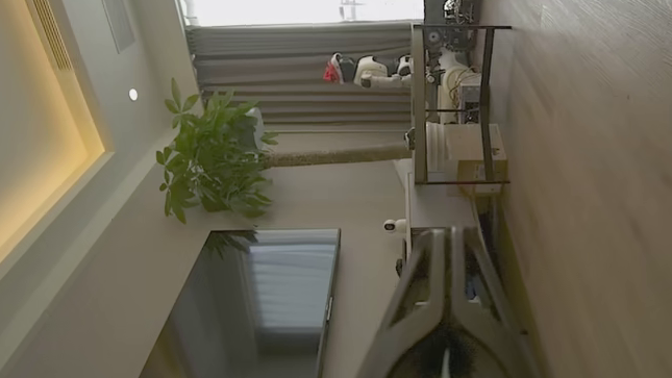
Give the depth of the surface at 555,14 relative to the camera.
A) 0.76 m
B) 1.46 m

B)

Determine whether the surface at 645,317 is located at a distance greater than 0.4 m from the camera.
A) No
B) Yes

B)

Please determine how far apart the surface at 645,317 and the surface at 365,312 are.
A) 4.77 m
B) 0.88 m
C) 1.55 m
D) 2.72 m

C)

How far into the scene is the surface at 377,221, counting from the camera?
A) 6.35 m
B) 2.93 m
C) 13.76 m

B)

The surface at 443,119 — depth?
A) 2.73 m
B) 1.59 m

A)

